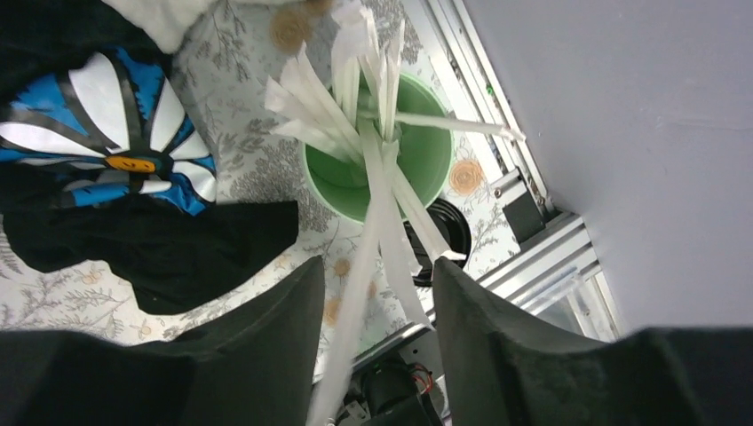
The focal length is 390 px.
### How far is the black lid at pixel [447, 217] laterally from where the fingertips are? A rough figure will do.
Right 7 cm.

